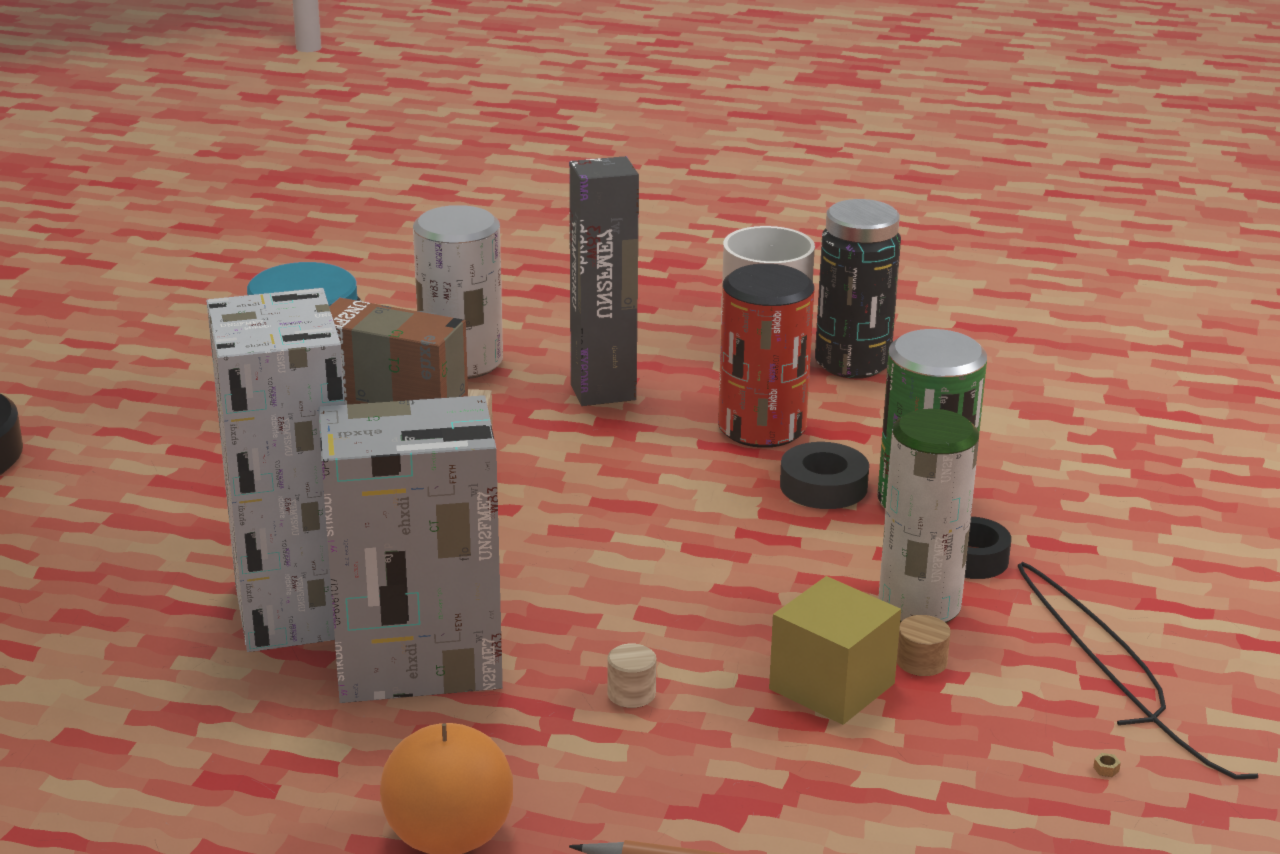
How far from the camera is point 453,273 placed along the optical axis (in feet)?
5.026

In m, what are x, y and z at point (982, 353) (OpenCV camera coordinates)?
(0.230, -0.049, 1.360)

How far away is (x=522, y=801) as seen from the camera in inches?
44.73

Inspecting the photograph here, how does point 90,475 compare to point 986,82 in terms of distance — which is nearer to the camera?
point 90,475

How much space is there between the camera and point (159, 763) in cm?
116.2

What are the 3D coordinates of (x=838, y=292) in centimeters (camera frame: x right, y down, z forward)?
(15.2, -10.3, 155.3)

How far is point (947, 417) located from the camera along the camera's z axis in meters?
1.255

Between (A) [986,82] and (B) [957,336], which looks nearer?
(B) [957,336]

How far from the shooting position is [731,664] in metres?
1.253

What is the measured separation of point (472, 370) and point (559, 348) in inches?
3.45

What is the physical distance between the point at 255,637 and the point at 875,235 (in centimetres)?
56.7

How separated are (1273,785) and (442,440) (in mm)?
512

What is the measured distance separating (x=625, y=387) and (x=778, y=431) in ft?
0.436

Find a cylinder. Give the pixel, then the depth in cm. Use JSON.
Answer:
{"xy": [923, 645], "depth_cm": 123.3}

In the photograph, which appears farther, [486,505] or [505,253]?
[505,253]

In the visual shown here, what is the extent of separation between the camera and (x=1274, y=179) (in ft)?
6.444

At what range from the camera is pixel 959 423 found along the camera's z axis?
4.095 feet

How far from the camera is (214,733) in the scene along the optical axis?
46.73 inches

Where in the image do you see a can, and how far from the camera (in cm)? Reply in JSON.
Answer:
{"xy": [928, 513], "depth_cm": 124.5}
